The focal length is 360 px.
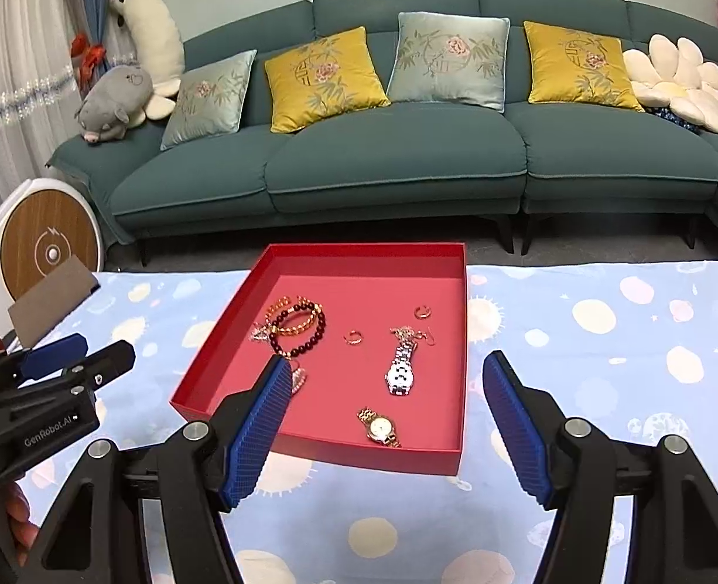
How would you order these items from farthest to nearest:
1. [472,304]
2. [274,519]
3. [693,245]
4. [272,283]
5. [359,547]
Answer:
[693,245], [272,283], [472,304], [274,519], [359,547]

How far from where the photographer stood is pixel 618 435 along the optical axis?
222 millimetres

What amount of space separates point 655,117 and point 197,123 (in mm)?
1683

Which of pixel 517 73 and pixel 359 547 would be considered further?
pixel 517 73

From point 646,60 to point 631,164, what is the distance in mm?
694

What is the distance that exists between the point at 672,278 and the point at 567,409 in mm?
257

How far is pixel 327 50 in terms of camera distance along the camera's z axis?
1114mm

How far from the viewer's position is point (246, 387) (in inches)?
13.35

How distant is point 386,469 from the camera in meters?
0.252

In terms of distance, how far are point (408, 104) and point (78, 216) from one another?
127.0 cm

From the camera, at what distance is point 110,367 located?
0.160 m

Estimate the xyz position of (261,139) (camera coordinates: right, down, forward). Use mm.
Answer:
(-326, -489, 1075)

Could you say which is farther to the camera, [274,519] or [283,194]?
[283,194]

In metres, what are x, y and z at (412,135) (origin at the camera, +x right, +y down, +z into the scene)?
(0.140, -0.417, 0.892)

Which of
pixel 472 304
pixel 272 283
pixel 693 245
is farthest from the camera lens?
pixel 693 245

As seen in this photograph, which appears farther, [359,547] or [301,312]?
[301,312]

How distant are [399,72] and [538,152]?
62.3 cm

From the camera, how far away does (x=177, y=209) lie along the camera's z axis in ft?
3.388

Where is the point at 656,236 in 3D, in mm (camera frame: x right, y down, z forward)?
(1049, -174, 946)

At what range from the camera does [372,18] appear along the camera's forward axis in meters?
1.146

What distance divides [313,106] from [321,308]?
0.959 metres

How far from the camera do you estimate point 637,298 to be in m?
0.323

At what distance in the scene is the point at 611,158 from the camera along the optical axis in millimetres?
716
